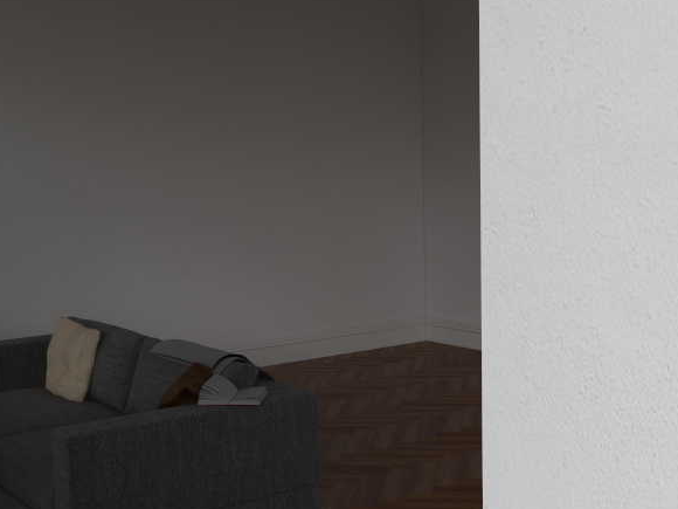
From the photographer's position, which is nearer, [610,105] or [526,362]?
[610,105]

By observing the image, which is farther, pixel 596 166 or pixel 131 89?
pixel 131 89

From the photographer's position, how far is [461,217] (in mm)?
9414

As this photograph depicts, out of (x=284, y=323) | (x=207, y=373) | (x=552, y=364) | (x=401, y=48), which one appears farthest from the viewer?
(x=401, y=48)

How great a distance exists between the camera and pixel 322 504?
5167 mm

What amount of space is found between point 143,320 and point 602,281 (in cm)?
767

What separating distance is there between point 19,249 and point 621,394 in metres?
7.30

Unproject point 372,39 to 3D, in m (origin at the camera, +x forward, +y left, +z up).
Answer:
(9.36, -0.30, 1.91)

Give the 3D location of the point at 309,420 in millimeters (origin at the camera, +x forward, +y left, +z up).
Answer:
(4830, 140, -780)

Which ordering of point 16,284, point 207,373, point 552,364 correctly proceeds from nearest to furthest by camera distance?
point 552,364, point 207,373, point 16,284

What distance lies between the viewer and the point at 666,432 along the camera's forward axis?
2.23 feet

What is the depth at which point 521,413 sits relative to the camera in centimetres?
79

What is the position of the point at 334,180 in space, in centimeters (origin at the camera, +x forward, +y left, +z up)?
(920, 4, 65)

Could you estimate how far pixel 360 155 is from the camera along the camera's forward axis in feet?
30.7

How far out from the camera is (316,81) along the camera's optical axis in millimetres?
9025

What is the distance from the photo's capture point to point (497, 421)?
807 mm

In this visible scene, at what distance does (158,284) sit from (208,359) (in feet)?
10.8

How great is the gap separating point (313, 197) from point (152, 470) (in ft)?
16.3

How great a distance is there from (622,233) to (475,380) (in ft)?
24.4

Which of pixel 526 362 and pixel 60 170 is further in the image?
pixel 60 170

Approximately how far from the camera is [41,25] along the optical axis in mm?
7584

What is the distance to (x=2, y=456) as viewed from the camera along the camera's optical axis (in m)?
4.90

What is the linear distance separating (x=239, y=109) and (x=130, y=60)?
102cm
